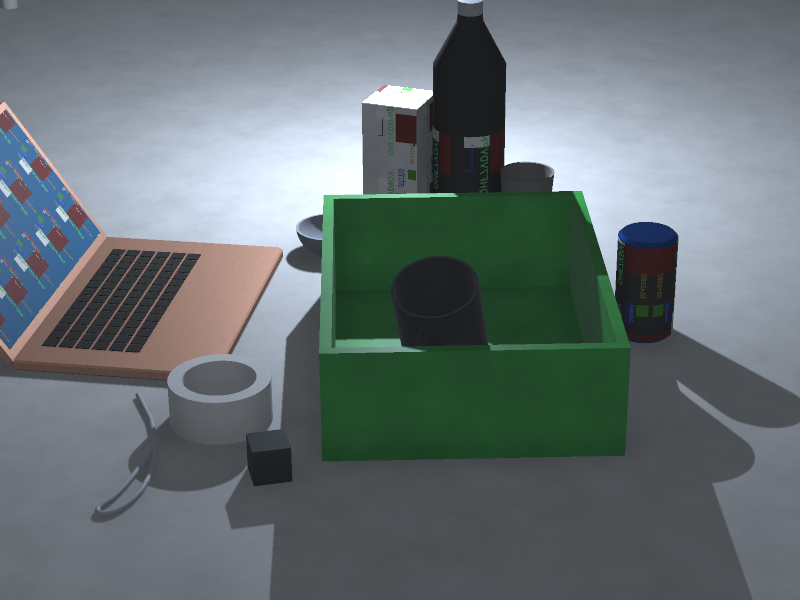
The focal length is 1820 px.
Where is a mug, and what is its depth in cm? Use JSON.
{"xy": [437, 297], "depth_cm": 187.5}
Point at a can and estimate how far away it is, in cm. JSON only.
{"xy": [646, 280], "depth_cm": 198.8}
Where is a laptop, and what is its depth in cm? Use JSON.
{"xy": [108, 282], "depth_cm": 214.8}
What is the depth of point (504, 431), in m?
1.789
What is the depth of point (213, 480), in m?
1.768
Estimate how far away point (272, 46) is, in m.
3.006
